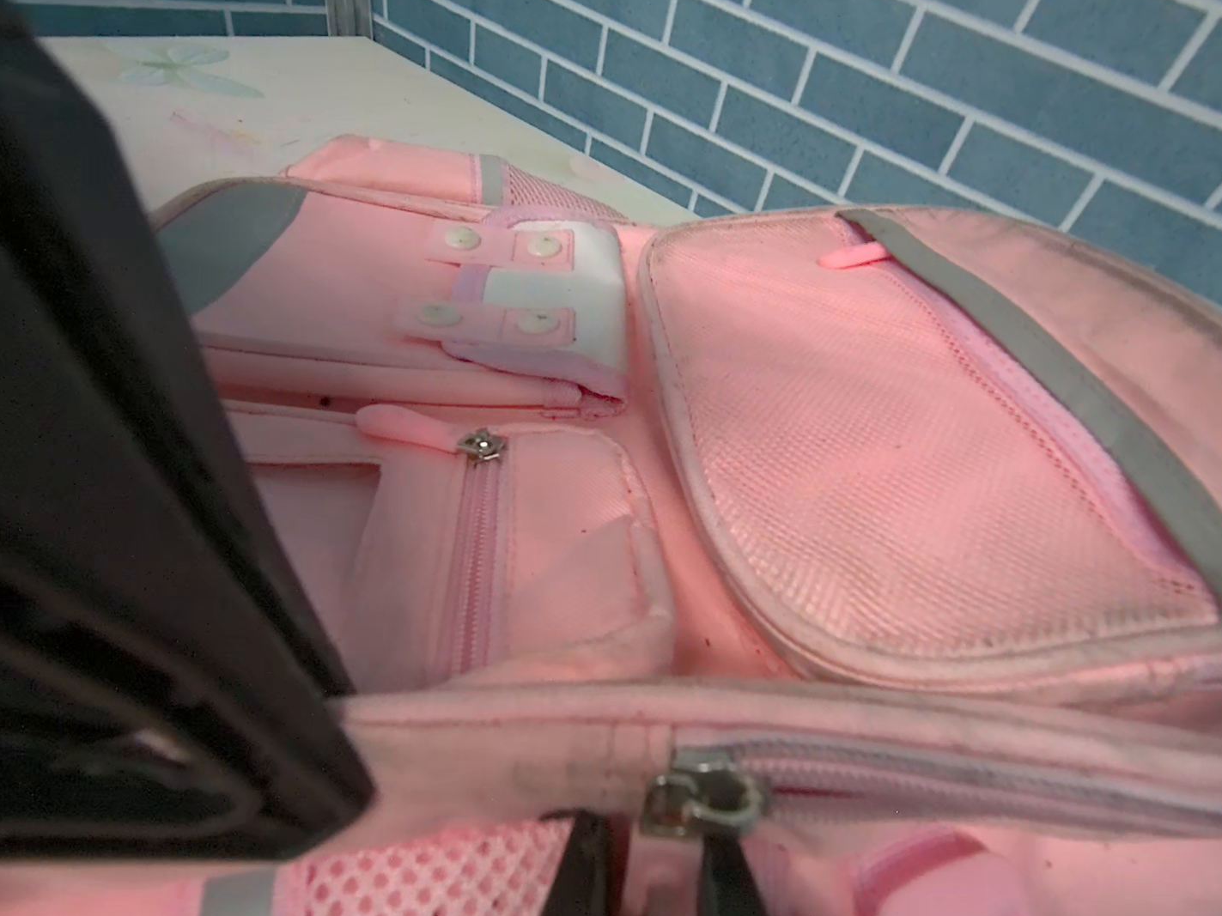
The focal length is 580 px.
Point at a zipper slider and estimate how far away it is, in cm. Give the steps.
Pixel: (708, 798)
Edges: (647, 793), (767, 793)
Size in pixels = 767 − 647 = 120 px
Physical size ≈ 1.6 cm
Distance = focal length × physical size / size in pixels = 580 × 1.6 / 120 = 7.7 cm
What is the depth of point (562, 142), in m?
0.541
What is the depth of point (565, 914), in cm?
7.0
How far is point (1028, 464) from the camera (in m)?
0.138
